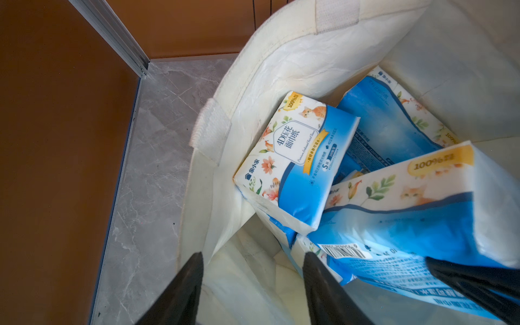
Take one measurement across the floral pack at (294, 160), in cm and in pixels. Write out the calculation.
True size ≈ 8.7 cm
Endpoints: (255, 145), (334, 177)
Size in the image = √((334 − 255)² + (177 − 145)²) = 85 px
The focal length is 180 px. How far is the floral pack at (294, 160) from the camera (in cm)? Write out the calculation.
Depth = focal length × true size / size in the image = 180 × 8.7 / 85 = 18.4 cm
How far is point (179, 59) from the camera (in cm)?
50.1
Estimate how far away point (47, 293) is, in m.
0.303
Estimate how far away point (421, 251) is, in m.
0.115
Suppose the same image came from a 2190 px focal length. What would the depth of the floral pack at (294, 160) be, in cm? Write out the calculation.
Depth = focal length × true size / size in the image = 2190 × 8.7 / 85 = 224.2 cm
